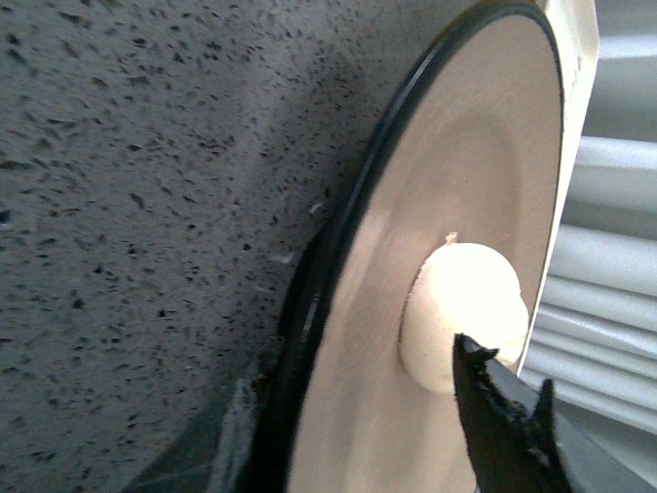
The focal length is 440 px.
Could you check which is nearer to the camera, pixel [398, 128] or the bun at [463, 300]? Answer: Pixel [398, 128]
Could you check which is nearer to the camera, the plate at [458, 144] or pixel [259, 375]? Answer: Pixel [259, 375]
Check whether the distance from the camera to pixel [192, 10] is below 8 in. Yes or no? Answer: Yes
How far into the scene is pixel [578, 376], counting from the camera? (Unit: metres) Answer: Roughly 0.540 m
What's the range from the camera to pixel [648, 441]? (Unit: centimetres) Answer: Roughly 51.7 cm
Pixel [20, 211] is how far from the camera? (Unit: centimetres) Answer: Roughly 7.7 cm
